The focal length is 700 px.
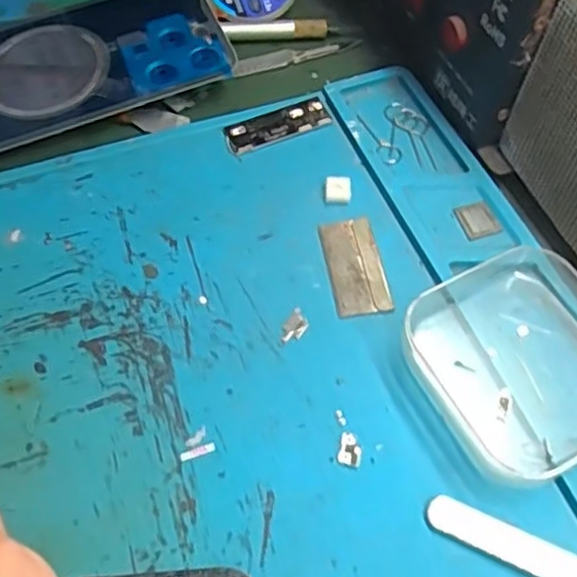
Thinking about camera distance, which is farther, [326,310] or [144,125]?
[144,125]

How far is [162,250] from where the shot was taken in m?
0.255

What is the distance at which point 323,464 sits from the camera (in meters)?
0.217

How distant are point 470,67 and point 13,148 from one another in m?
0.183

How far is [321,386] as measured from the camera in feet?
0.755

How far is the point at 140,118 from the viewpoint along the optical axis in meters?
0.288

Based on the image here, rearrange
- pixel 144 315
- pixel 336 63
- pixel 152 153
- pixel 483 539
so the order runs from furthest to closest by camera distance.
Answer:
pixel 336 63 → pixel 152 153 → pixel 144 315 → pixel 483 539

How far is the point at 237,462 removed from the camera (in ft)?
0.714

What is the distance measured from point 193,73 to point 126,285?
3.97 inches

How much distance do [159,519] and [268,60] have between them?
0.197 metres

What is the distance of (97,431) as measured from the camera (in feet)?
0.728

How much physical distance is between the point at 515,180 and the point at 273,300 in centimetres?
10.6

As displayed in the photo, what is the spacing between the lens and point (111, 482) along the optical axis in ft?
0.701

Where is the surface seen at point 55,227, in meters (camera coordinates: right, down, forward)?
(-0.086, -0.023, 0.258)

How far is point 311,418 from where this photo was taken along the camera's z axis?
225mm

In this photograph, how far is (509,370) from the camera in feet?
0.751

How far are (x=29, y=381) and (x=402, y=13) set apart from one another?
207mm

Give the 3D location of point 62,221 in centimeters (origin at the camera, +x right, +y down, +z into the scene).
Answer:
(-8.5, -2.6, 25.9)

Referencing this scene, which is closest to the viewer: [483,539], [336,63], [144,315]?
[483,539]

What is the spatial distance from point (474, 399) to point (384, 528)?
4.7 centimetres

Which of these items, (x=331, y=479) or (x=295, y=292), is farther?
(x=295, y=292)

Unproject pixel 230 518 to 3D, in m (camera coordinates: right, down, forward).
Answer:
(-0.017, 0.063, 0.209)
